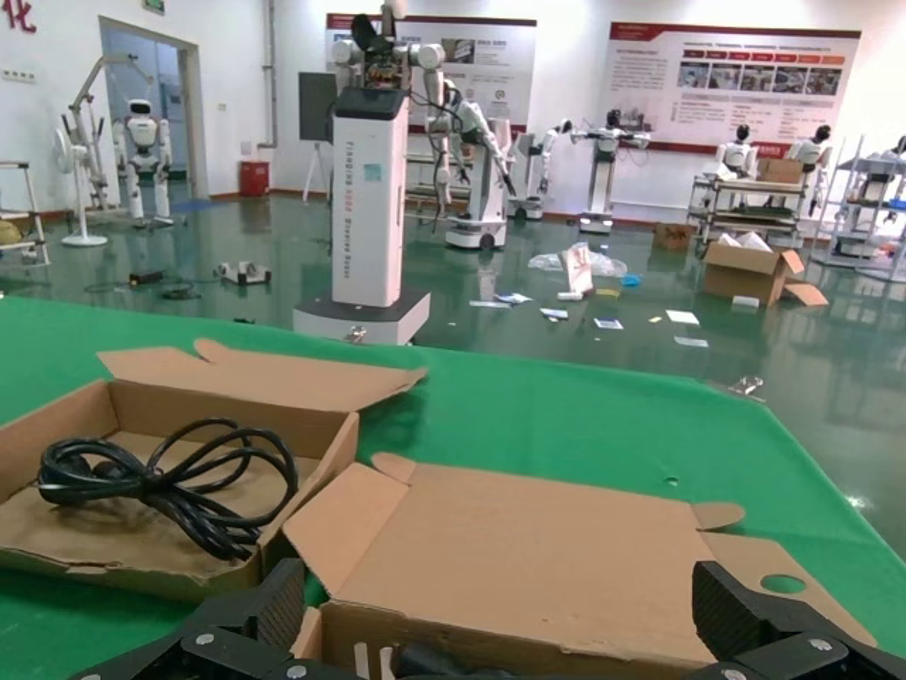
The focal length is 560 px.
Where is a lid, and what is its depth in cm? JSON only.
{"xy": [256, 376], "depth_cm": 64.9}
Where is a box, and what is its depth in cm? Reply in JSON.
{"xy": [118, 544], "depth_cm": 38.7}
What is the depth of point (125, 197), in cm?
542.6
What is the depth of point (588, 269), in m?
4.50
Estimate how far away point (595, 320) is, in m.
3.62
